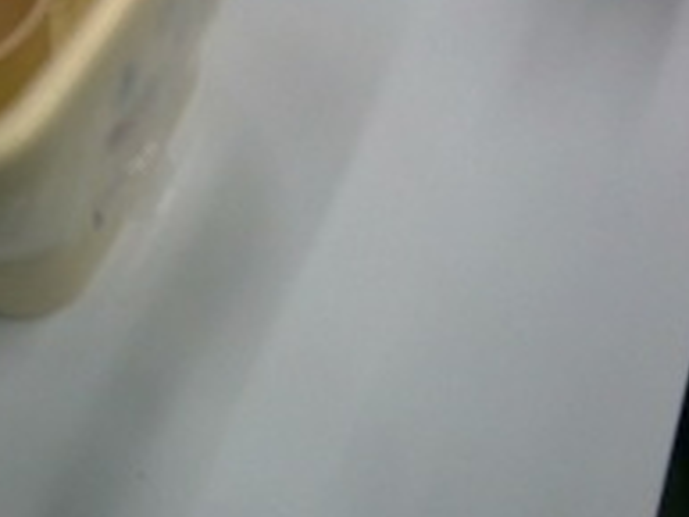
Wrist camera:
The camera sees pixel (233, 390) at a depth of 287mm.
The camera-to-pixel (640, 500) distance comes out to 310mm.
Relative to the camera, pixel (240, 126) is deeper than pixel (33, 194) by 151mm.
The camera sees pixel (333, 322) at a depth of 305mm.
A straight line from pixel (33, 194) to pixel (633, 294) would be 254mm long.
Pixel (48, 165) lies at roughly 165mm from the camera.
